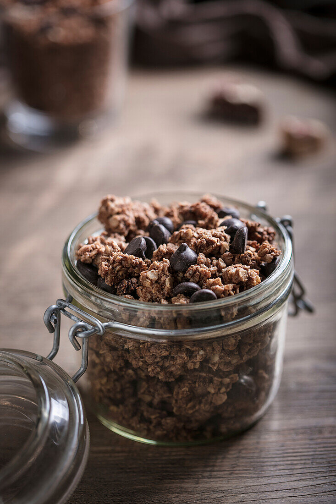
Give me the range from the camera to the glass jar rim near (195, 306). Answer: It's about 0.322 m away.
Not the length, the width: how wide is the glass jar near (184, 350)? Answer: That'd be about 0.086 m.
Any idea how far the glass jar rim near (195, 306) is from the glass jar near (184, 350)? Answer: Somewhere around 0.022 m.
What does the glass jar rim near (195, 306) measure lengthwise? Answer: Estimated 0.095 m.
